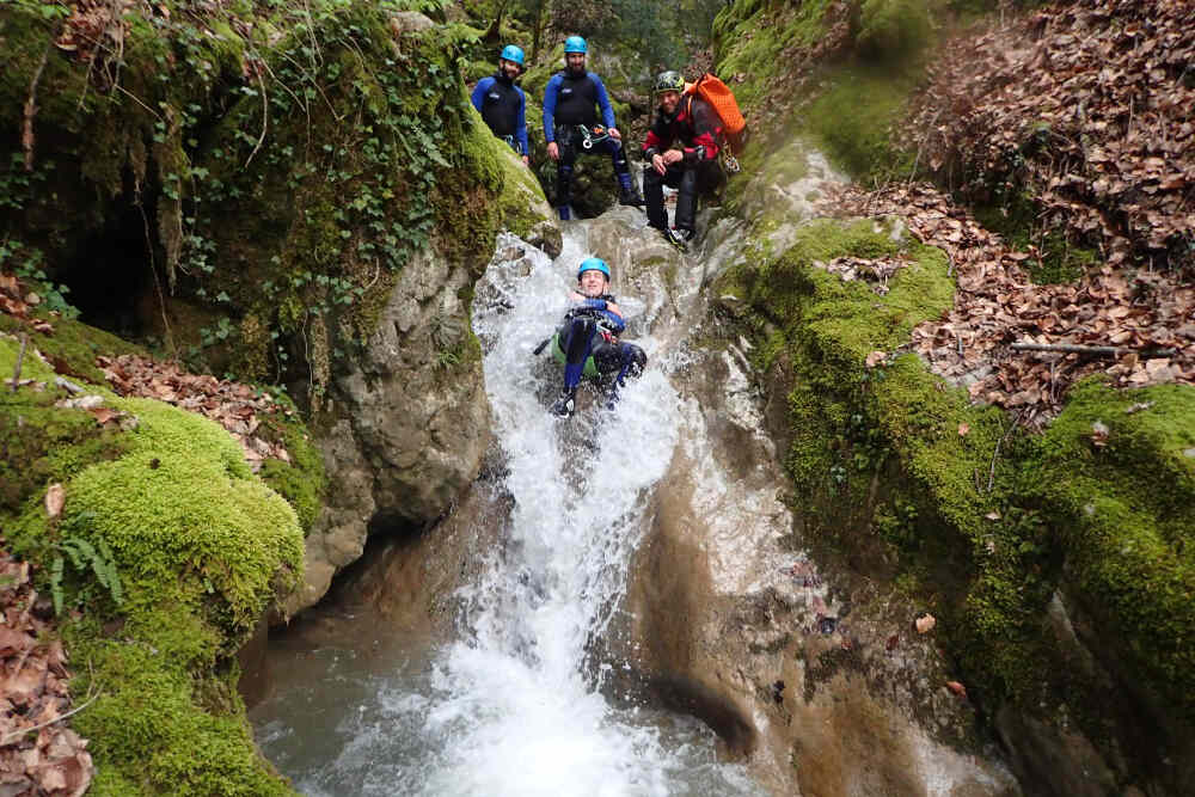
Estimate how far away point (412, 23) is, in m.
5.51
